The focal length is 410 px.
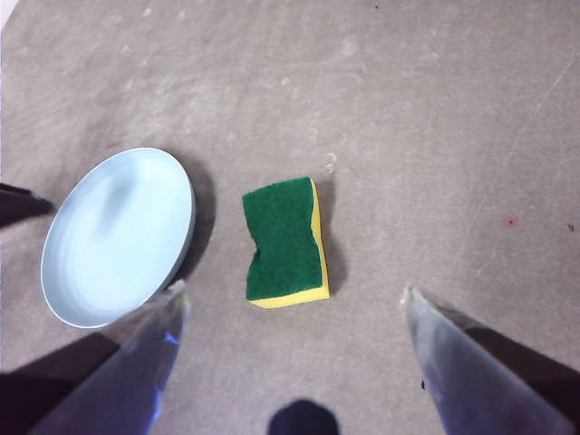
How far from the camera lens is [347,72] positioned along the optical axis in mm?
421

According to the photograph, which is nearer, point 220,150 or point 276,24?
point 220,150

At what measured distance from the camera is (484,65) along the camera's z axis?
14.10 inches

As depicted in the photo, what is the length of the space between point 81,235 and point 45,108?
286 mm

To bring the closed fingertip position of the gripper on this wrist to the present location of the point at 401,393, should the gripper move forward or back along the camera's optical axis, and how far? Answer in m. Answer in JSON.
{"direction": "forward", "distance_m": 0.154}

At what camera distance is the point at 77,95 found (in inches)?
24.28

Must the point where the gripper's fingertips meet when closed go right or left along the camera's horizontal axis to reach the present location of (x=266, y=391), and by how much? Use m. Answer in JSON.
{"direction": "left", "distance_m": 0.024}

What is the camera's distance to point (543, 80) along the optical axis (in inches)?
13.06

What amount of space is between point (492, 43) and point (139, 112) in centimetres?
41.9

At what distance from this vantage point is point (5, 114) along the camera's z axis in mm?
689

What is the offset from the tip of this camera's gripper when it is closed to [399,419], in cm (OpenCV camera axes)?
(7.0, 11.4, 14.9)

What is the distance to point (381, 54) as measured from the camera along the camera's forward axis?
411 mm

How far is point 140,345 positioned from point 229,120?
1.309 feet

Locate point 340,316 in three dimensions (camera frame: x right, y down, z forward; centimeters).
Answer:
(3.4, 8.0, 32.6)

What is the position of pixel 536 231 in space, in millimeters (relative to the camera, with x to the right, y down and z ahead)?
(170, 11, 291)

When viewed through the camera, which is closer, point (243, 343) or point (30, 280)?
point (243, 343)

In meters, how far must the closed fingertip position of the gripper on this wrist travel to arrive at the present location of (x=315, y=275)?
0.181

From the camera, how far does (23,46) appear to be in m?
0.768

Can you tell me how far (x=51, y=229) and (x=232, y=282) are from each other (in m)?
0.247

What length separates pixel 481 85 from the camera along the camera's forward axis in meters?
0.352

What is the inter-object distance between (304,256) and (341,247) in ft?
0.132

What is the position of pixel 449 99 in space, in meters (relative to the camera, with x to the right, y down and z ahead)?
(0.134, -0.103, 0.360)

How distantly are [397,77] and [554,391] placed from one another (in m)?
0.372

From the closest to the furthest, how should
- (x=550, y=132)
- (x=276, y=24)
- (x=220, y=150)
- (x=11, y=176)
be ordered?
(x=550, y=132) → (x=220, y=150) → (x=276, y=24) → (x=11, y=176)

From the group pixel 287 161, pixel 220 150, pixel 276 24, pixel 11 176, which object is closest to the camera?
pixel 287 161

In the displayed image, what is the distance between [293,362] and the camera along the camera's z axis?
328 millimetres

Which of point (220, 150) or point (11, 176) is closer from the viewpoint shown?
point (220, 150)
